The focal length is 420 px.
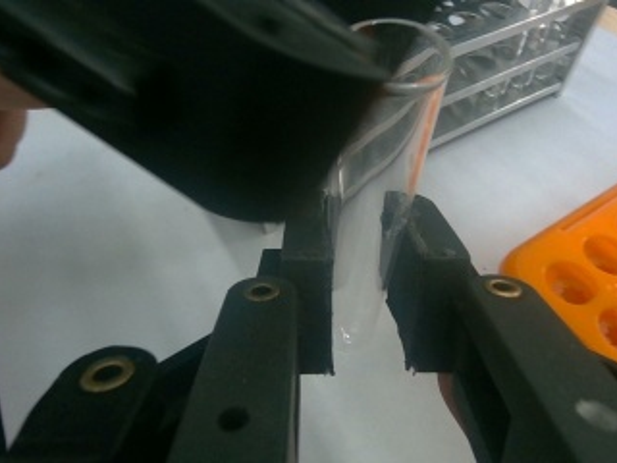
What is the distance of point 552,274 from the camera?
0.150 metres

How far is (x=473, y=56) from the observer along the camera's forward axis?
0.800 feet

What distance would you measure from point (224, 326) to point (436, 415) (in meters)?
0.131

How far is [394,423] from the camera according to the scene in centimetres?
16.2

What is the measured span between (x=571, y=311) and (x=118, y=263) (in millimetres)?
199

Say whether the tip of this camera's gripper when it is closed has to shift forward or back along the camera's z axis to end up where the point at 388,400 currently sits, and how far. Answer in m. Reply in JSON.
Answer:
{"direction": "forward", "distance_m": 0.056}

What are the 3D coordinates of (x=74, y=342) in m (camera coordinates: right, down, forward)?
(-0.102, 0.048, 0.186)

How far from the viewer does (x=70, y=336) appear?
187 mm

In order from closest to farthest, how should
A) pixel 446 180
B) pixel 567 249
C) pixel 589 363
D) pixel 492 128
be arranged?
pixel 589 363
pixel 567 249
pixel 446 180
pixel 492 128

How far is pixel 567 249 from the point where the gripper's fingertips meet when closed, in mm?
94

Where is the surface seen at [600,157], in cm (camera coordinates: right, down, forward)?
(18.6, -4.7, 25.7)

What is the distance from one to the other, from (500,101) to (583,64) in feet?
0.393

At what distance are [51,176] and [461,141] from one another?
0.252 m

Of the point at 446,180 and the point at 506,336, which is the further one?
the point at 446,180

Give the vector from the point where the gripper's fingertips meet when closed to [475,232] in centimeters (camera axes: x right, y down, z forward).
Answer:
(7.6, -0.8, 10.9)

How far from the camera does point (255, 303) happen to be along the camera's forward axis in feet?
0.236

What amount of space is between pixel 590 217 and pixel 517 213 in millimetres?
67

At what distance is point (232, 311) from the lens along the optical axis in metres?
0.070

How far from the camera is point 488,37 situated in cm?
21.1

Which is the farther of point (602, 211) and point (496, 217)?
point (496, 217)

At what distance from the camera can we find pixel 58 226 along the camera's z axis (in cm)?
22.7

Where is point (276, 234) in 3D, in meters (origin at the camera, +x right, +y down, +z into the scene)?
(-0.016, 0.002, 0.220)

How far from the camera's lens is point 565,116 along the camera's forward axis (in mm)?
283

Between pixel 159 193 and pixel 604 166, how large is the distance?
10.64 inches

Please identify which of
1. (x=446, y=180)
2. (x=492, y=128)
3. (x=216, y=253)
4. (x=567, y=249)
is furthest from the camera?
(x=492, y=128)

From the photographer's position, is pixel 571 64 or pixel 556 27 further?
pixel 571 64

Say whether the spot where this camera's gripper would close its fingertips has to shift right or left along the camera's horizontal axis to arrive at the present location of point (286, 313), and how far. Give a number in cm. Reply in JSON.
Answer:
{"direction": "left", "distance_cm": 1.7}
